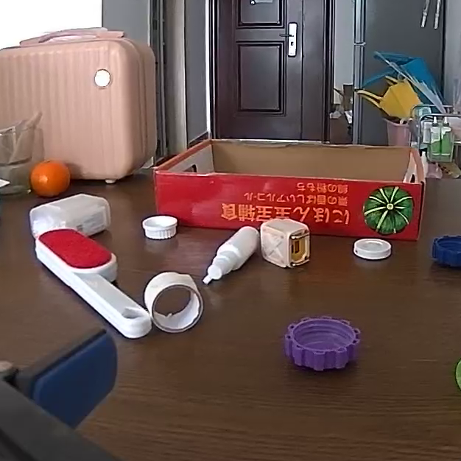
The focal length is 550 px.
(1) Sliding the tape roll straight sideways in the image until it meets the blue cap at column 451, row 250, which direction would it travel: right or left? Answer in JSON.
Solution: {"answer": "right"}
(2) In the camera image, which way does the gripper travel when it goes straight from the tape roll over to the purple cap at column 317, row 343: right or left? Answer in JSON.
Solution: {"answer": "right"}
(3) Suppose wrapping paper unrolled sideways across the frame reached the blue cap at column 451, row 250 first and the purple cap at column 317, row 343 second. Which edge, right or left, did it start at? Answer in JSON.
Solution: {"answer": "right"}
